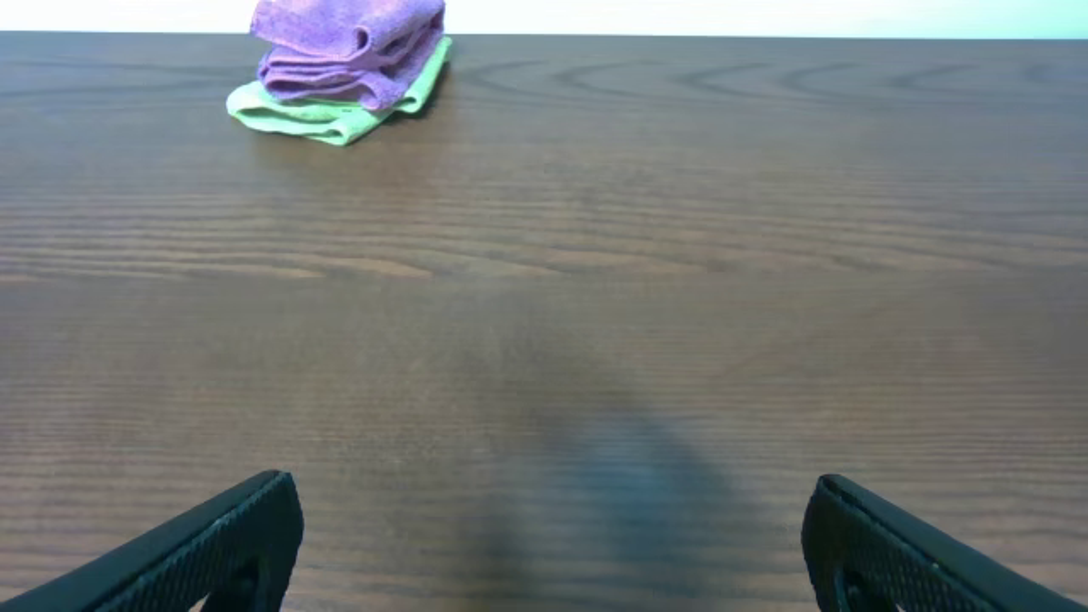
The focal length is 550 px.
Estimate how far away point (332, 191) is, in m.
0.367
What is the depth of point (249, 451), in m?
0.239
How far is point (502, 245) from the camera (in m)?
0.336
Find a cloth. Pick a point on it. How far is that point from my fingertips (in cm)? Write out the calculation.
Where the fingertips would meet: pixel (542, 502), depth ≈ 9.5 cm
Cloth: pixel (296, 75), depth ≈ 38.3 cm
Forward = object depth - fingertip depth = 38.3 - 9.5 = 28.8 cm
Right of the fingertips ≈ -17.5 cm
Down from the fingertips ≈ -19.5 cm
Total distance = sqrt(forward^2 + right^2 + down^2) = sqrt(28.8^2 + (-17.5)^2 + (-19.5)^2) = 38.9 cm
